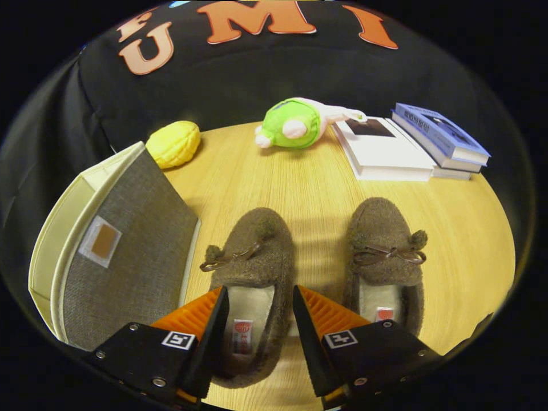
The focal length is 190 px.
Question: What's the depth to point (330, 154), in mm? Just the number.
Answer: 360

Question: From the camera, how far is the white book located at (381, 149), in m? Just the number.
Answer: 0.30

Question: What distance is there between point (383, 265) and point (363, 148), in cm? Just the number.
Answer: 27

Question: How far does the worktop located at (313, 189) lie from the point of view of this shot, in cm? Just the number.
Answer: 31

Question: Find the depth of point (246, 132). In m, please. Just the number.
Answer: 0.51

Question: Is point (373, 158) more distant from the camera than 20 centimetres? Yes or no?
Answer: yes

